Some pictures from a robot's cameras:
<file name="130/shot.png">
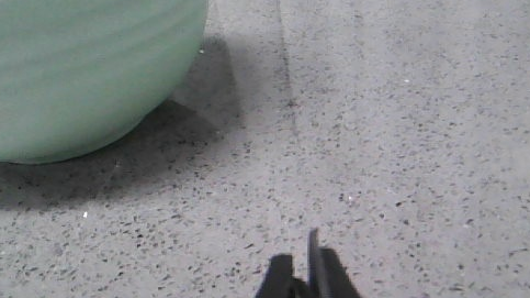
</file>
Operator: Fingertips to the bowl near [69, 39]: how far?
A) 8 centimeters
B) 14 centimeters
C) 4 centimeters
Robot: B)
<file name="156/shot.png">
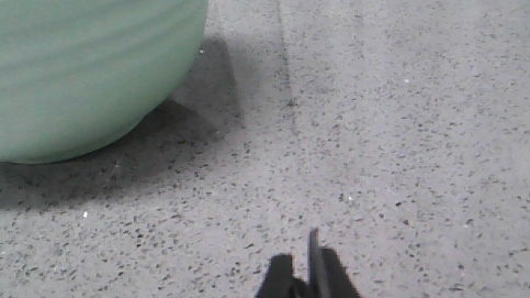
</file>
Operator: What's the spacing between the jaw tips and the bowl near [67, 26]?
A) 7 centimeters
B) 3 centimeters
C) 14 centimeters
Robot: C)
